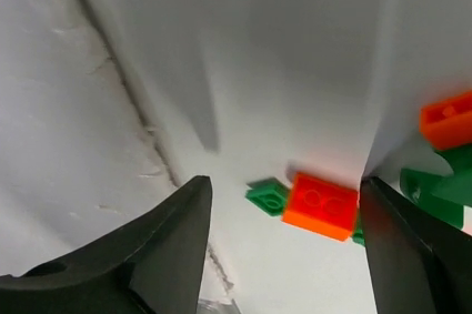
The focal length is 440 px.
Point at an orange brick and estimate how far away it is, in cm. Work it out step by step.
Location: (321, 208)
Endpoints: (290, 196), (355, 217)
Apparent size = √((355 − 290)² + (217 − 196)²) = 68 px
True size ≈ 2.4 cm
Distance = focal length × true size / apparent size = 440 × 2.4 / 68 = 15.5 cm
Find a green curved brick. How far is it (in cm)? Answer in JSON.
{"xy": [267, 194], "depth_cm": 16.6}
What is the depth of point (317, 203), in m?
0.15
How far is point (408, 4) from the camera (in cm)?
9.1
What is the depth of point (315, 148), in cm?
13.9
